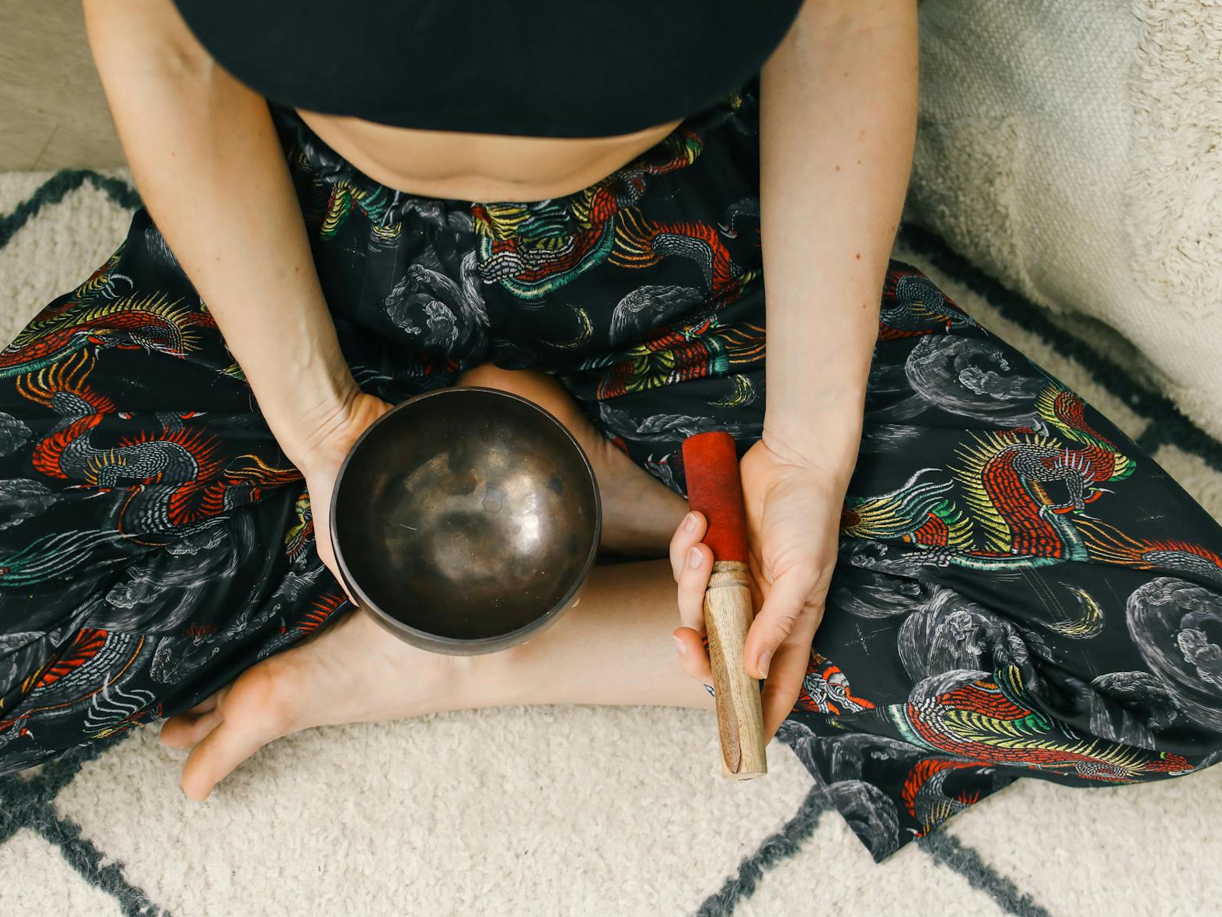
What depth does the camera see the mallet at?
Approximately 76.5cm
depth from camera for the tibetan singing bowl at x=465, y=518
Approximately 82.6cm
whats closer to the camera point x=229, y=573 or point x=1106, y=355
Point x=229, y=573
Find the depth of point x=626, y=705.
Approximately 98.7cm
